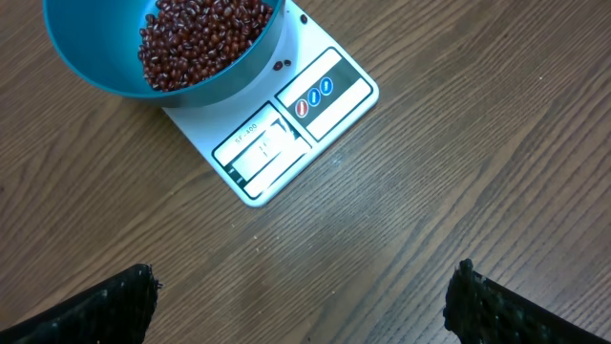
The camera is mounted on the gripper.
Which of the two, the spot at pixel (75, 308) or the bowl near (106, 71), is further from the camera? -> the bowl near (106, 71)
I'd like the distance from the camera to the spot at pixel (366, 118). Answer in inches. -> 11.0 inches
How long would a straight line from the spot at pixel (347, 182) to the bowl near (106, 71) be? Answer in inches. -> 8.1 inches
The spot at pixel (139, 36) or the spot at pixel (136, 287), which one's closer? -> the spot at pixel (136, 287)
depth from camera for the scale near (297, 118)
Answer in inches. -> 10.4 inches
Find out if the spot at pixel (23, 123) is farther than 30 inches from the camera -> no
